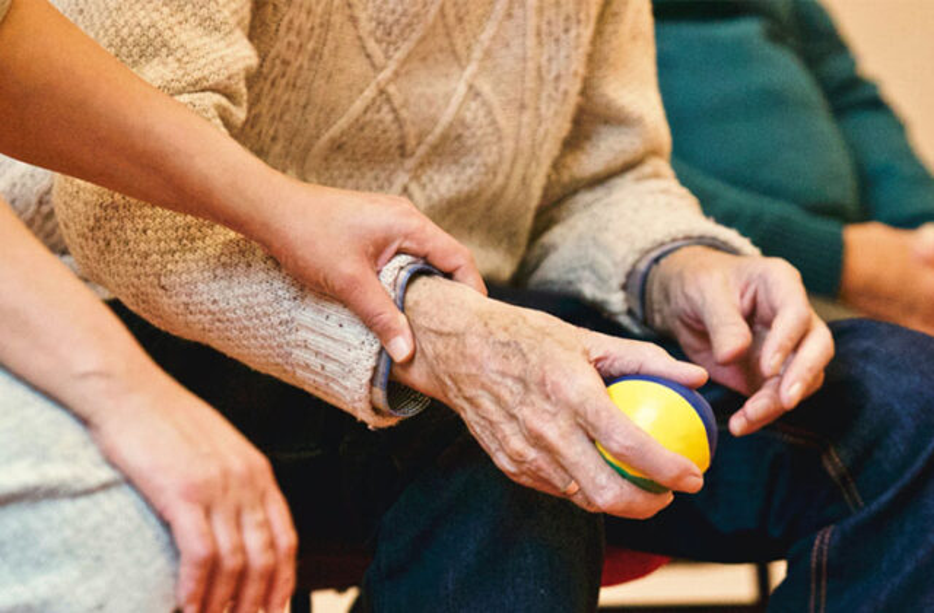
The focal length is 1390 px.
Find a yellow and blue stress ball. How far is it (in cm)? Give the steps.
Pixel: (664, 422)
Endpoints: (610, 381), (711, 459)
Size in the image = sqrt((711 - 610)**2 + (459 - 381)**2) = 128 px
True size ~ 6.3 cm
Depth = focal length * true size / size in the image = 1390 * 6.3 / 128 = 68.4 cm
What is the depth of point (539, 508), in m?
0.76
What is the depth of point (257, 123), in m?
0.83
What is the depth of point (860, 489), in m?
0.80
